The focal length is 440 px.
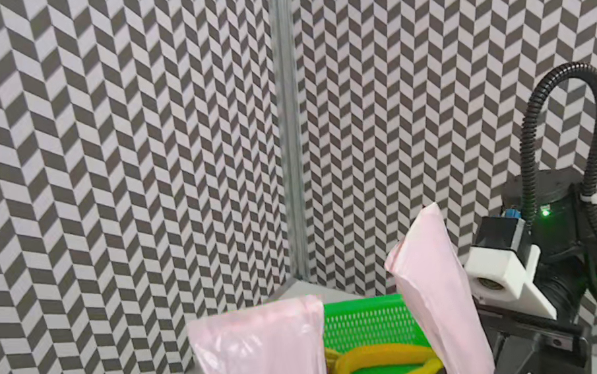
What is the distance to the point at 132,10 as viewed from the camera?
62.9 cm

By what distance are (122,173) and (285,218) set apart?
1.392 ft

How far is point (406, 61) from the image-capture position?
0.78 m

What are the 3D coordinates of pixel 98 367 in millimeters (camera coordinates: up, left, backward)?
(-241, 278, -632)

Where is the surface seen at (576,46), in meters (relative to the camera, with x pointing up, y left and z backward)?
(0.194, -0.416, -0.643)

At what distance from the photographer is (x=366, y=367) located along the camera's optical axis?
2.275 feet

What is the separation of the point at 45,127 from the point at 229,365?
479 millimetres

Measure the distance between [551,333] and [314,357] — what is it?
0.716 feet

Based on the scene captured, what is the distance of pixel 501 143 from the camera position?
73.7cm

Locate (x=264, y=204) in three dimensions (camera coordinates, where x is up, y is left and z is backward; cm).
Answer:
(-4.0, 6.2, -92.1)

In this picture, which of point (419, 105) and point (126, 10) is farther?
point (419, 105)

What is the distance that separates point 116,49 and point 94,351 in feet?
1.26

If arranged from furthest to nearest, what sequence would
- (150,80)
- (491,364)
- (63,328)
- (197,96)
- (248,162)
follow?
(248,162) → (197,96) → (150,80) → (63,328) → (491,364)

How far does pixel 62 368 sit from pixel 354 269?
1.914 ft

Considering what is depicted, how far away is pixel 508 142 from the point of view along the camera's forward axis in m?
0.73

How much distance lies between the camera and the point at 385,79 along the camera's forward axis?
80.9cm

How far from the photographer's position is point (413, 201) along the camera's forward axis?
2.793ft

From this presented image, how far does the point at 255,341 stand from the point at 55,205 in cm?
48.3

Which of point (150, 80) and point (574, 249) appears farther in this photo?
point (150, 80)

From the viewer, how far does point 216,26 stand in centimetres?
75.9

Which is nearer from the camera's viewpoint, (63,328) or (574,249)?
(574,249)

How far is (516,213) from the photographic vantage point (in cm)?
31.0

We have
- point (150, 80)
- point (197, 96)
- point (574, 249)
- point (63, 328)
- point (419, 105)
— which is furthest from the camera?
point (419, 105)
